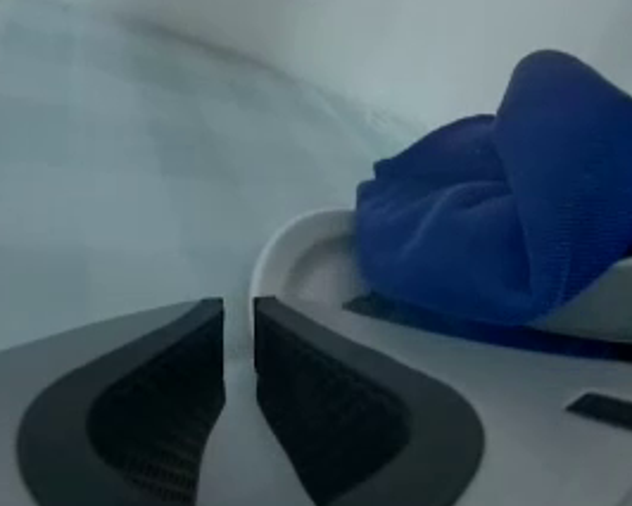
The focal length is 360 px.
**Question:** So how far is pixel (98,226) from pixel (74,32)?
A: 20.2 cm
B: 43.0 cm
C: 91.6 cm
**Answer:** A

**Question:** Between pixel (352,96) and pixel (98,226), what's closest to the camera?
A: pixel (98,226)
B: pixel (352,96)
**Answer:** A

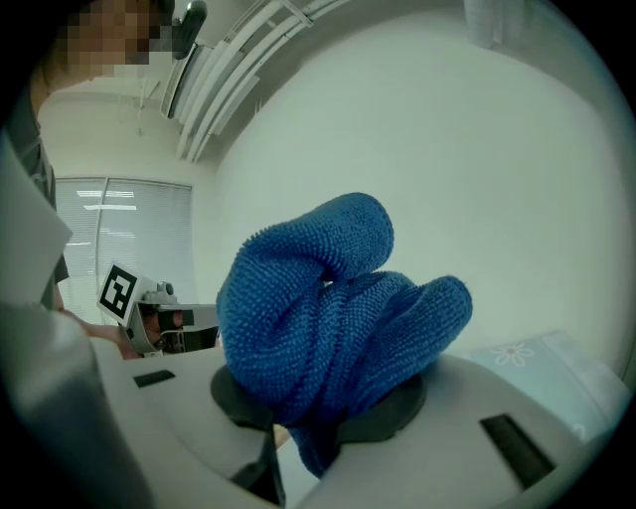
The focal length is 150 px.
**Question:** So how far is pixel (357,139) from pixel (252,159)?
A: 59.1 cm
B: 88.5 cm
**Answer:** B

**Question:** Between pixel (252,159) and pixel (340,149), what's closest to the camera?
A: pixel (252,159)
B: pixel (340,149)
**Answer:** B

